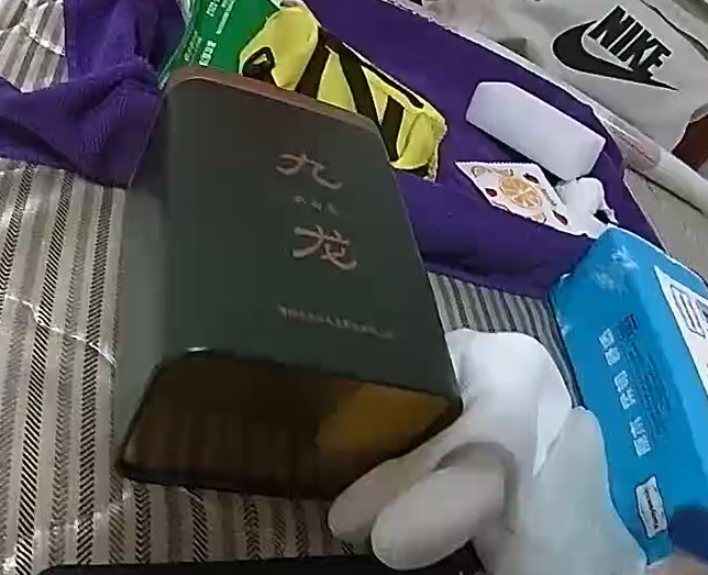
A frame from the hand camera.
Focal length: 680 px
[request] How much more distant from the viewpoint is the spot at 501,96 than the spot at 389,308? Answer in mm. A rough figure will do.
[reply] roughly 251 mm
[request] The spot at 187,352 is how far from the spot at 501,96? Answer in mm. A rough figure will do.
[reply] roughly 345 mm
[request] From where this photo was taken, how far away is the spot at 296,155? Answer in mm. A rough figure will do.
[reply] roughly 199 mm
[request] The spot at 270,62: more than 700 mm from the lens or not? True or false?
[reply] false
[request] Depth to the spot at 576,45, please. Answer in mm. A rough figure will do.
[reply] roughly 528 mm
